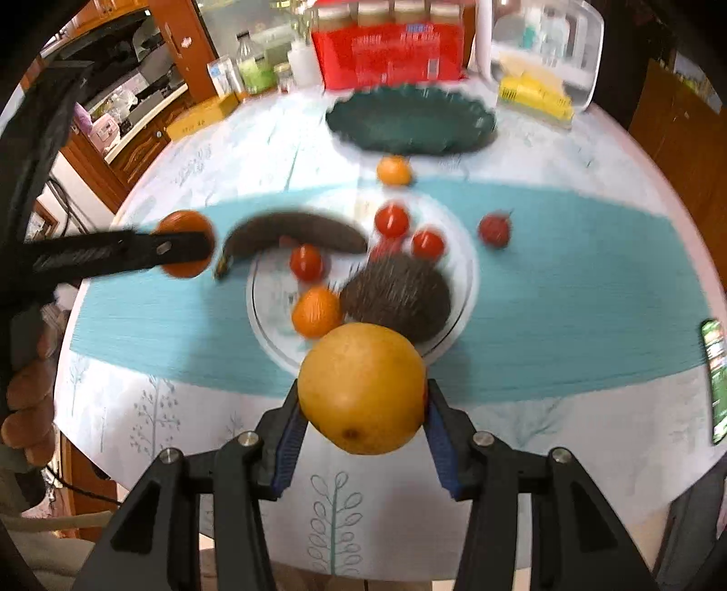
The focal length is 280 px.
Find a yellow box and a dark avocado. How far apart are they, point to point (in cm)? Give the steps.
Yellow box: pixel (216, 109), depth ≈ 44.1 cm
Dark avocado: pixel (397, 292), depth ≈ 15.9 cm
Difference in the image plane ≈ 58.0 cm
Depth difference = 44.1 − 15.9 = 28.2 cm
Straight-line distance = √(difference in the image plane² + depth difference²) = √(58.0² + 28.2²) = 64.5 cm
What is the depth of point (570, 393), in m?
0.16
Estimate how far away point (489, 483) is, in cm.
5.7
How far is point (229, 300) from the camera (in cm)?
23.7
